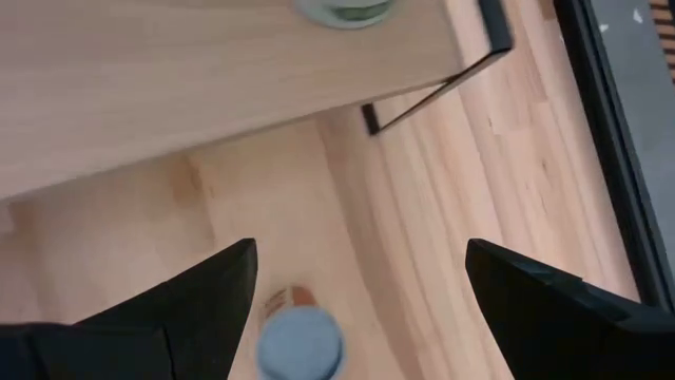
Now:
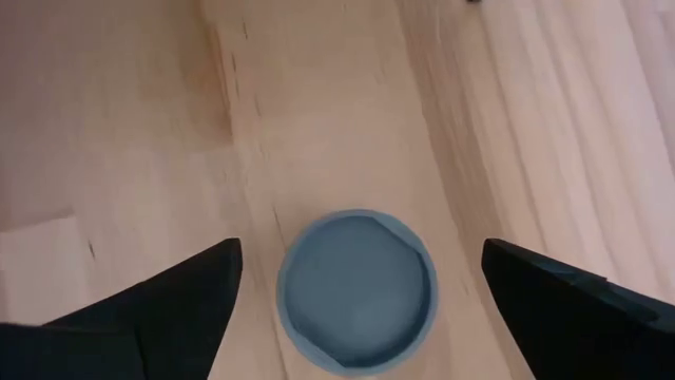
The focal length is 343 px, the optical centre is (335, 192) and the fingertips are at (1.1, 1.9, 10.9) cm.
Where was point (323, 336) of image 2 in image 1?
[281, 377]
